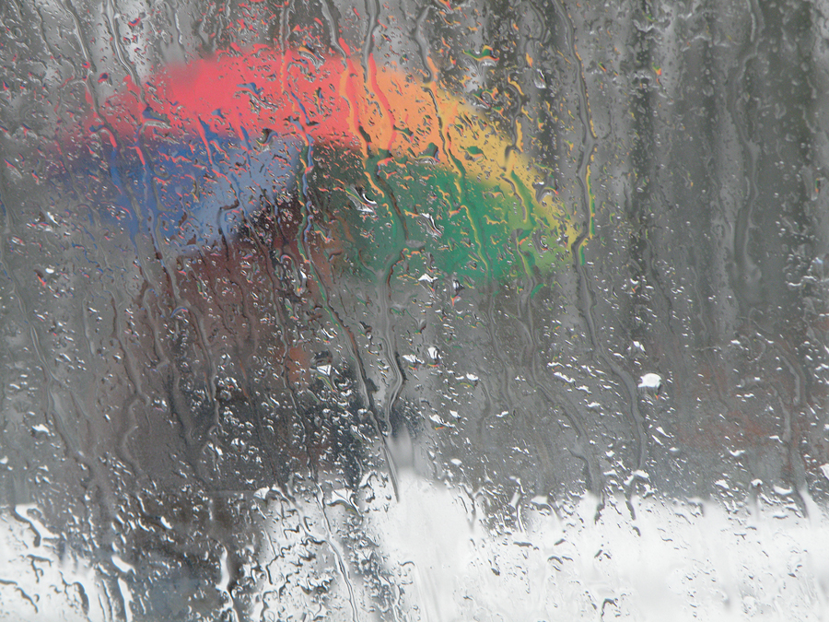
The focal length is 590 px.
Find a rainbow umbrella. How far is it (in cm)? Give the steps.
Position in the image: (327, 168)
Endpoints: (87, 120), (577, 227)
Span in pixels = √((577 − 87)² + (227 − 120)²) = 502 px
Physical span ≈ 98.0 cm
Distance = focal length × physical span / span in pixels = 590 × 98.0 / 502 = 115.2 cm
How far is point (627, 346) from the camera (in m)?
1.117
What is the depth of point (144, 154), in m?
1.159
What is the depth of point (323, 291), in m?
1.176
